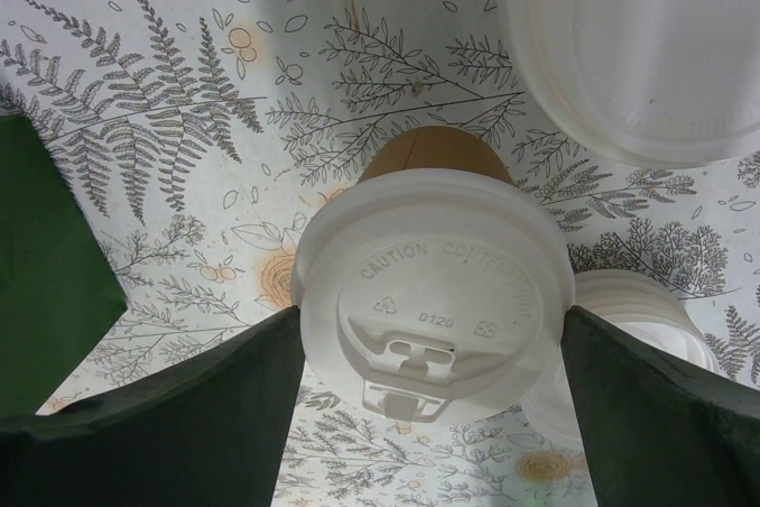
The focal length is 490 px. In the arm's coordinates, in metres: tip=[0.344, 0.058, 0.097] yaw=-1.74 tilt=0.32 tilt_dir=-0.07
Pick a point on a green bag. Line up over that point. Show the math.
Green bag: pixel (39, 294)
Spot straight below the gripper: (432, 315)
Error right in the picture ≈ -0.178 m
Error up in the picture ≈ -0.033 m (measured parallel to the ground, though from here the point appears above the landing spot)
Picture right, in the arm's axes = (cos(yaw), sin(yaw)) = (cos(-1.74), sin(-1.74)) = (-0.168, -0.986)
Picture up, in the arm's axes = (-sin(yaw), cos(yaw)) = (0.986, -0.168)
Move = error right × picture right + error up × picture up = -0.178 × (-0.168, -0.986) + (-0.033) × (0.986, -0.168) = (-0.003, 0.181) m
New position = tip + move = (0.344, 0.058) + (-0.003, 0.181) = (0.341, 0.239) m
Length of the move = √((-0.003)² + 0.181²) = 0.181 m
Lined up already (within 0.02 m)? 0.181 ≥ 0.02, so no
